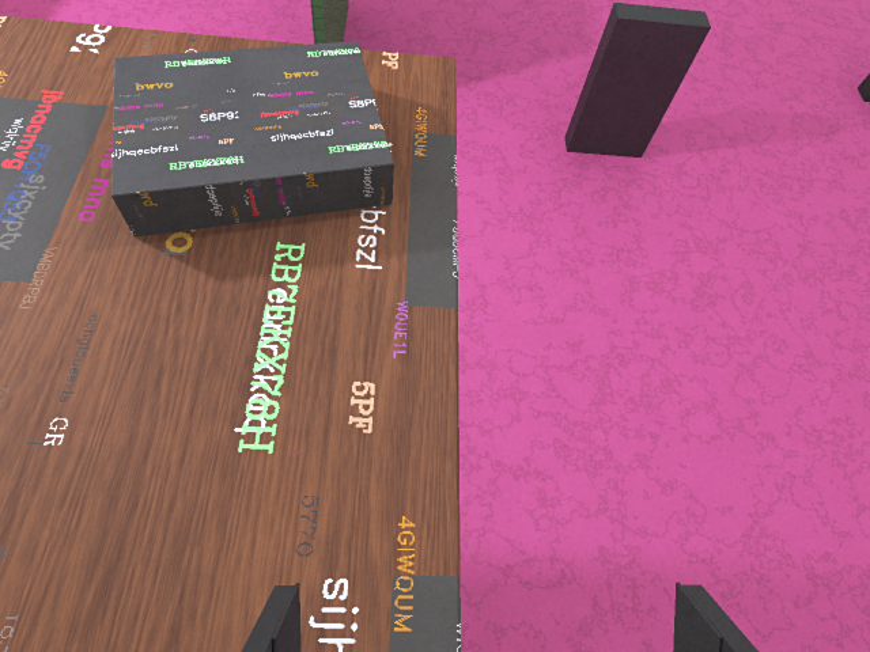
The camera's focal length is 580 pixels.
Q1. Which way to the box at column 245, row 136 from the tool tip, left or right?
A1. left

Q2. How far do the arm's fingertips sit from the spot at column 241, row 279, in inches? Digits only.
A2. 15

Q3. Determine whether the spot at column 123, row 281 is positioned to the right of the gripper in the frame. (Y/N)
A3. N

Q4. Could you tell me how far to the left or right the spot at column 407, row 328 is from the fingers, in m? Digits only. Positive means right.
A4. -0.03

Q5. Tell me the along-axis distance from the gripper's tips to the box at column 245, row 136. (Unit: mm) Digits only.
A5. 367

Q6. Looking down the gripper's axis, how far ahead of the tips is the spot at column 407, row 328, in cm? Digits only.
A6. 33

